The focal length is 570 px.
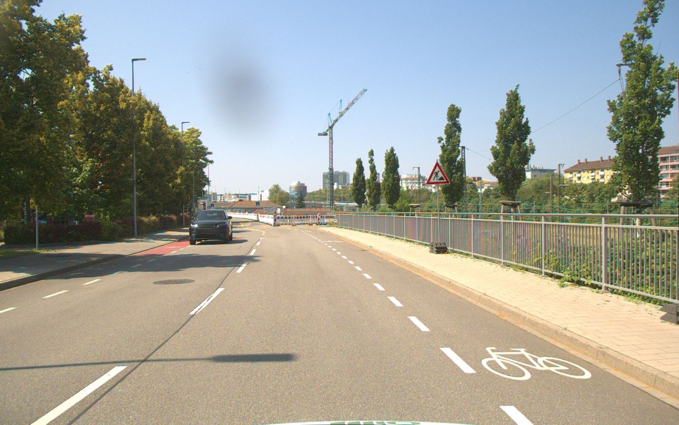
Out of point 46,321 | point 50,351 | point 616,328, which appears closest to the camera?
point 50,351

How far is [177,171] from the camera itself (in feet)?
182

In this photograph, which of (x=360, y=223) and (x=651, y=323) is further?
(x=360, y=223)

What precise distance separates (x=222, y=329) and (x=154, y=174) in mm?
39815

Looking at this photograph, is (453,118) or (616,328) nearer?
(616,328)

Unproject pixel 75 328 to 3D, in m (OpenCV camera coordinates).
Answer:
(-3.63, 1.53, 7.69)

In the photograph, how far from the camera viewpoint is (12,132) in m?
15.7

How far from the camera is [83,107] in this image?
31995 mm

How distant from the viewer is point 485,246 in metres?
16.4

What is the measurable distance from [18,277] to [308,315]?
8.67 metres

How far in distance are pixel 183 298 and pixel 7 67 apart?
9872 mm

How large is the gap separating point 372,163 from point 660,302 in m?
38.2

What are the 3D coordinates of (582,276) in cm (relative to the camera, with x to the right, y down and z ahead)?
(438, 119, 1053)

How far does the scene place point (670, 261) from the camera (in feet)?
27.5

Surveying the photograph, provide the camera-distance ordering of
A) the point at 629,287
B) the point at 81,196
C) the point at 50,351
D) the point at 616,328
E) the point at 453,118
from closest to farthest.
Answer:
the point at 50,351 → the point at 616,328 → the point at 629,287 → the point at 453,118 → the point at 81,196

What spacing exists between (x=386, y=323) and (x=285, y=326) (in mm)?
1403

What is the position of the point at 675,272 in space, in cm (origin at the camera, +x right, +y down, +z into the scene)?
(485, 89, 838)

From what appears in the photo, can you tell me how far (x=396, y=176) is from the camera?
39921mm

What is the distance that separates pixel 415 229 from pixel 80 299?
658 inches

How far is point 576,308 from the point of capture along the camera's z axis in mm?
8240

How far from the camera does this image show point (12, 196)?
1930cm

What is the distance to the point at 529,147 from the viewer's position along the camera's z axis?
1818 centimetres
